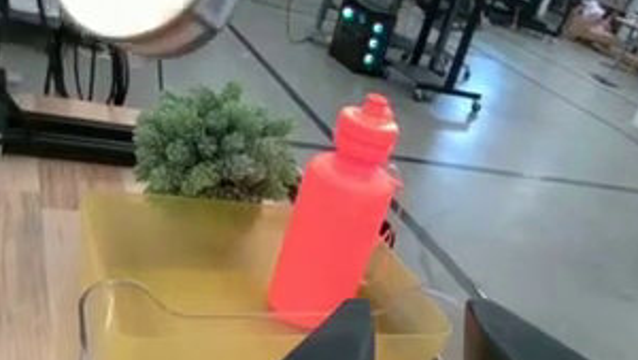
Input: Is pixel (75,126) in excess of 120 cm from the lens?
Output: No.
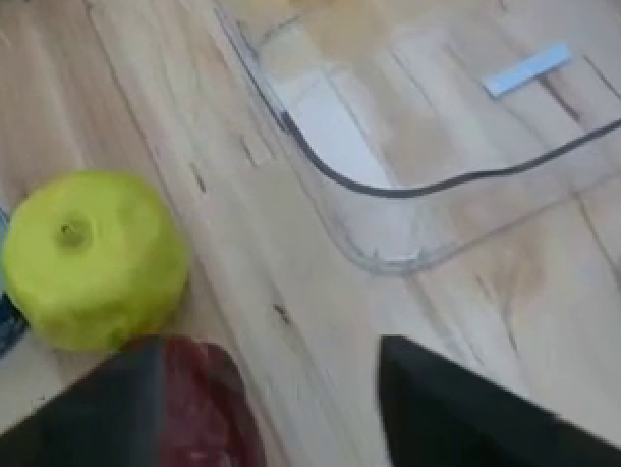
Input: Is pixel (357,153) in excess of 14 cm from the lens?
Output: Yes.
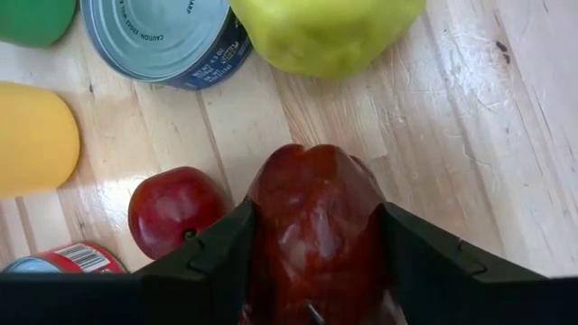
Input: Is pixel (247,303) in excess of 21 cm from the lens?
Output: No.
